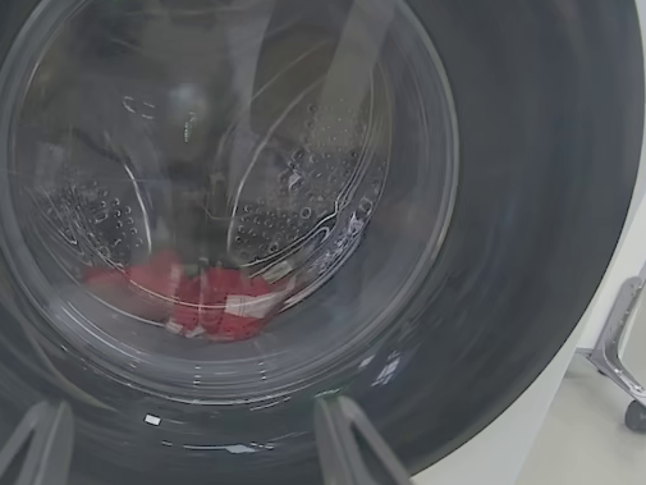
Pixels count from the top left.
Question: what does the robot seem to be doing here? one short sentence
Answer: it seems to be reaching toward a washing machine, maybe to open it and get the laundry out.

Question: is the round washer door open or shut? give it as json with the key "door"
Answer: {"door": "shut"}

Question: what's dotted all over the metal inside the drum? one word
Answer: holes

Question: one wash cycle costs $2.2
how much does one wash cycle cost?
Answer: $2.2

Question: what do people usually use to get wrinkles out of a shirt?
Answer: an iron

Question: What's the depth of the surface at column 415, row 174 in this frame?
Answer: About 438 mm

Question: If you measured straight from the spot at column 197, row 300 to the surface at column 395, row 174 with a ruler, what would you get?
Answer: About 180 mm

Question: Out of the spot at column 197, row 300 and the surface at column 413, row 379, which is closer in?
Answer: The surface at column 413, row 379

